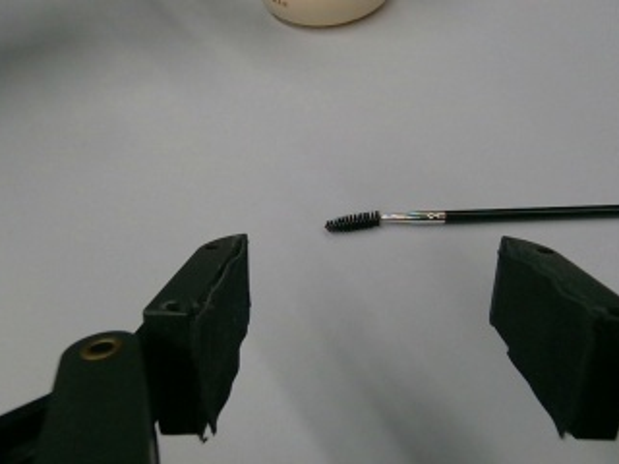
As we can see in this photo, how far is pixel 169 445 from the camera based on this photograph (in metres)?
0.159

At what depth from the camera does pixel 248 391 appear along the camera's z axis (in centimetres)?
16.6

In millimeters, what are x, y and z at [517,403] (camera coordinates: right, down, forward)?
(76, 62, 149)

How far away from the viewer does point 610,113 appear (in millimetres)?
221

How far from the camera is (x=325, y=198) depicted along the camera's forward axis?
21.5 centimetres

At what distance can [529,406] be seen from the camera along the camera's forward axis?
148mm

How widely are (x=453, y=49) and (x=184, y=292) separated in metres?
0.261

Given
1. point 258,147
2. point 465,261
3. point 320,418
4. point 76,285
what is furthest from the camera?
point 258,147

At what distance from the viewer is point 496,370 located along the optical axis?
0.156m

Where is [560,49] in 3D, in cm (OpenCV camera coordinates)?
(15.8, -11.5, 25.5)

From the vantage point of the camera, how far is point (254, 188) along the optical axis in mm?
225

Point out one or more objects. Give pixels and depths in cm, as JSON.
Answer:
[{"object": "black brush", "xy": [509, 215], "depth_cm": 19.1}]

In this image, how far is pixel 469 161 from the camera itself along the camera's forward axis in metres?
0.215

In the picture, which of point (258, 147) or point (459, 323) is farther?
point (258, 147)

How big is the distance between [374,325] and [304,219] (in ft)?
0.212

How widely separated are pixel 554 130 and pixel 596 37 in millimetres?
95

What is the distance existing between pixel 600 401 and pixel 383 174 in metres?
0.161

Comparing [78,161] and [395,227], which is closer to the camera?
[395,227]
